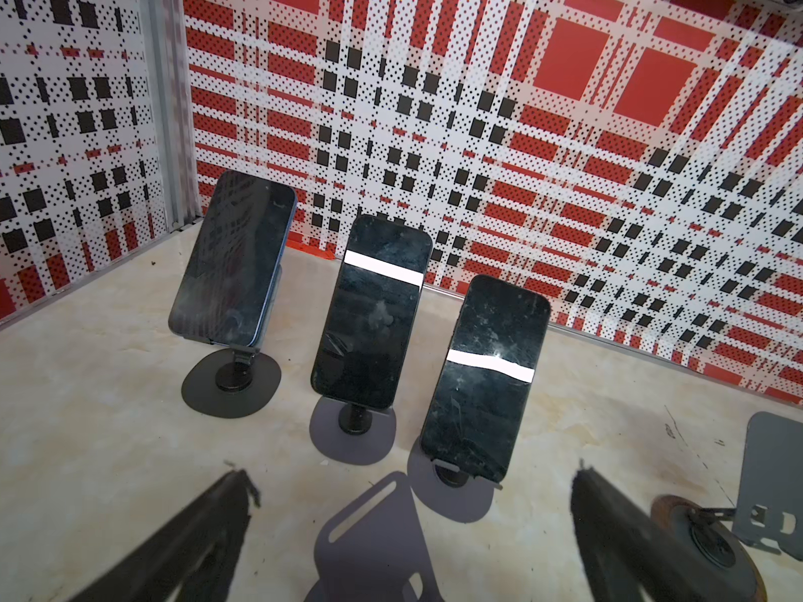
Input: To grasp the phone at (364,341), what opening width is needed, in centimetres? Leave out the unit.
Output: 7.1
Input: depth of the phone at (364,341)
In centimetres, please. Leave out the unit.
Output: 28.4
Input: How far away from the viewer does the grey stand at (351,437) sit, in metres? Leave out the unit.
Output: 0.321
